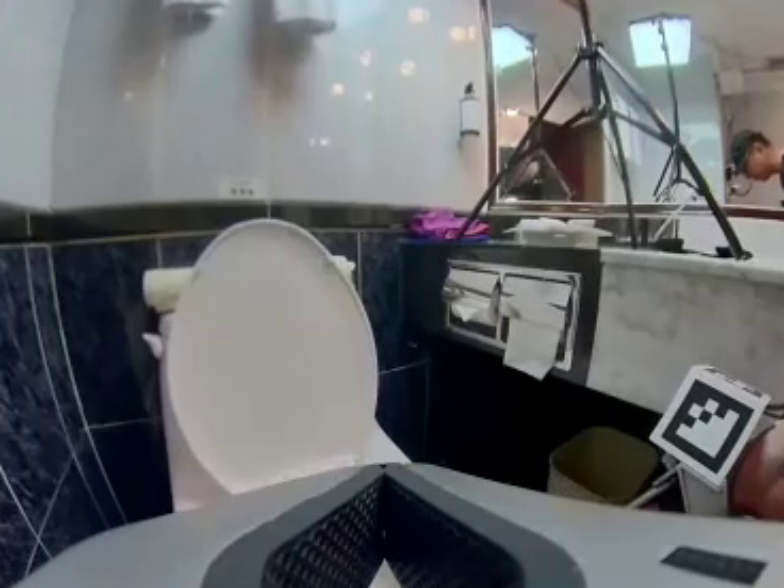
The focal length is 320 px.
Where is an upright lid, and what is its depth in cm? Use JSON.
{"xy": [263, 361], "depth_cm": 51.0}
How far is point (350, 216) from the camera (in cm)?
78.5
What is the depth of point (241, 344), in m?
0.496
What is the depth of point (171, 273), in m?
0.563
